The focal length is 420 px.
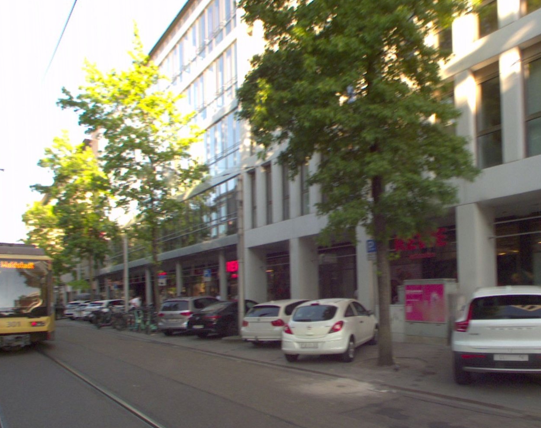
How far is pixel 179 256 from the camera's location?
2836cm

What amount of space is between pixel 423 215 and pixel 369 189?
1.89 m

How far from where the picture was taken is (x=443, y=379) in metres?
6.87

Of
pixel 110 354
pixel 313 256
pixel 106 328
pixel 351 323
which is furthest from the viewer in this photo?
pixel 106 328

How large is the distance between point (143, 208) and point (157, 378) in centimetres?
1314

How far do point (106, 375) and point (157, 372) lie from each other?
96 cm

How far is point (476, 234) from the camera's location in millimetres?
10669

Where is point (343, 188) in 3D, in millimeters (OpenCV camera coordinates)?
(1521, -501, 8616)

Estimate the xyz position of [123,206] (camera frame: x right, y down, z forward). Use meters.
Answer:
(-6.32, -0.17, 20.07)

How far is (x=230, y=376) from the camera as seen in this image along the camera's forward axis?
8.08m

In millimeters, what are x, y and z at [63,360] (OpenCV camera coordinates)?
(-5224, 3718, 11116)

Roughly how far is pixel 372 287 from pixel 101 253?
26.3 metres

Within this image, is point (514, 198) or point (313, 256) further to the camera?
point (313, 256)

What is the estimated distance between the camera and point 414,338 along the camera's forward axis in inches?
437

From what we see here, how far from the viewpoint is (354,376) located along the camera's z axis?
25.2 feet

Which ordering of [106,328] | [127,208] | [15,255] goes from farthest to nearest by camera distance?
[106,328] → [127,208] → [15,255]

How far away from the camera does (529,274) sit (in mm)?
12621

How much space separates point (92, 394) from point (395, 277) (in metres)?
13.4

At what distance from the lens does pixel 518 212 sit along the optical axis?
12.7 m

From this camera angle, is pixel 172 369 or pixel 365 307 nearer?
pixel 172 369

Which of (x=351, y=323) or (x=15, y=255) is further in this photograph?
(x=15, y=255)

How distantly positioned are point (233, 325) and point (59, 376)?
768cm

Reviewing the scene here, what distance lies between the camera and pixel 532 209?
1229 cm
